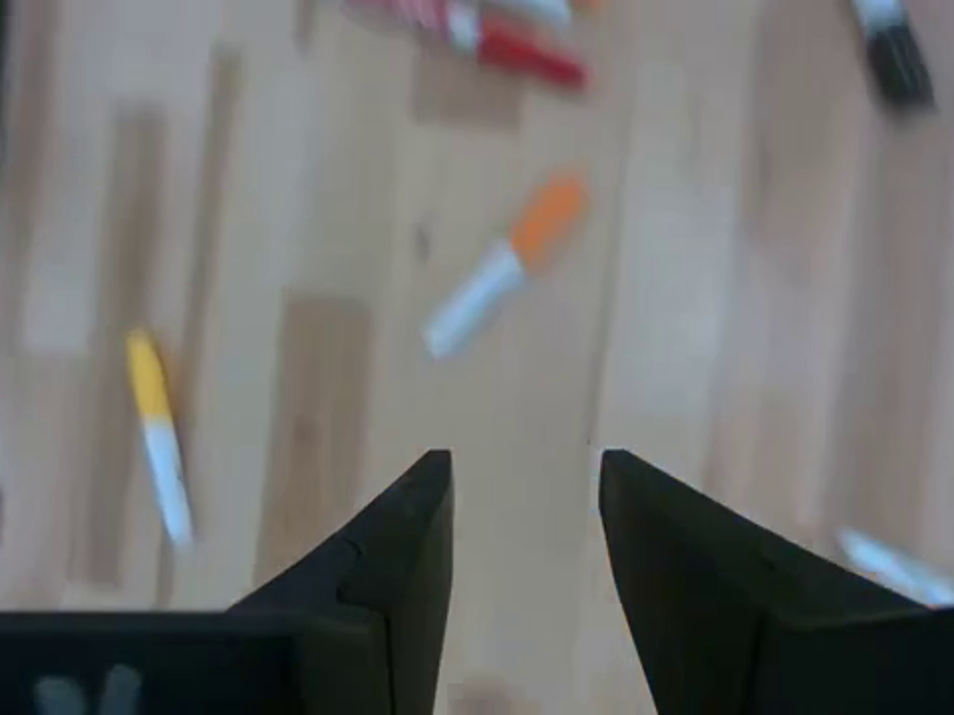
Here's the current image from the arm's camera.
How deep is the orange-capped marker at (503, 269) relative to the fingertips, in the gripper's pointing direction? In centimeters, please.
roughly 16.0 centimeters

